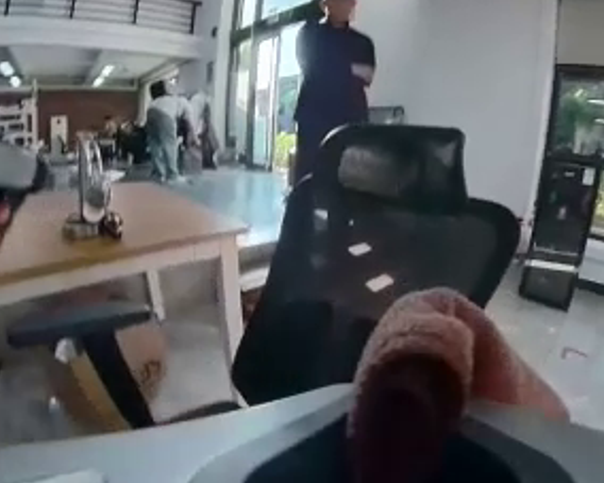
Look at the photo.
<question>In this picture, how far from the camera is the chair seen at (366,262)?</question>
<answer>61.7 centimetres</answer>
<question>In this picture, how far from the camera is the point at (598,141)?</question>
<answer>191.0 centimetres</answer>
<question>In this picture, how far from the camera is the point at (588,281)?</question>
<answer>192.6 centimetres</answer>
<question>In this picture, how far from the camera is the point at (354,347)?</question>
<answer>57.8 centimetres</answer>
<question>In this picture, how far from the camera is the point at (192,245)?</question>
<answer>87.3 centimetres</answer>
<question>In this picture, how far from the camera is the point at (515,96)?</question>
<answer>226.1 centimetres</answer>
